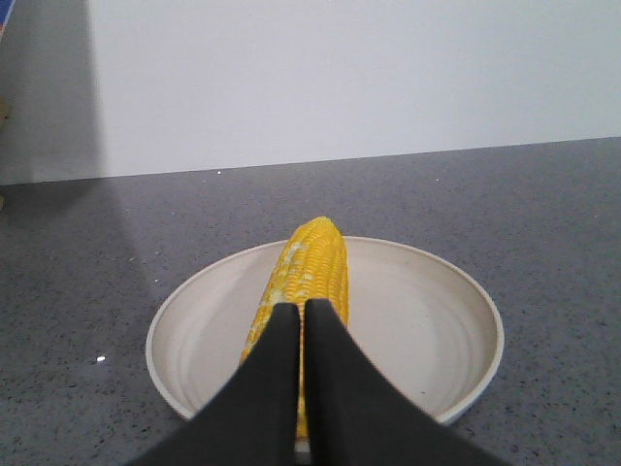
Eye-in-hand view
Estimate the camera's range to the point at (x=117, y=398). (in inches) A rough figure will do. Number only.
10

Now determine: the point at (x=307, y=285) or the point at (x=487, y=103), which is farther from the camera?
point at (x=487, y=103)

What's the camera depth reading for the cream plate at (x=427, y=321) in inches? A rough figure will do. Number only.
12

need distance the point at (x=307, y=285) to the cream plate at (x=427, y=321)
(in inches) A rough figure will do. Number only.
3

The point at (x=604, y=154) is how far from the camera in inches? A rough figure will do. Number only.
23

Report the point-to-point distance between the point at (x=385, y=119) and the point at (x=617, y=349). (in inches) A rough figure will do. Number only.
17

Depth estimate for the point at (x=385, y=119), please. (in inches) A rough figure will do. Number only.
26

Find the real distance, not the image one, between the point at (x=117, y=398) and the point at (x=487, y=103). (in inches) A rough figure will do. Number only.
23

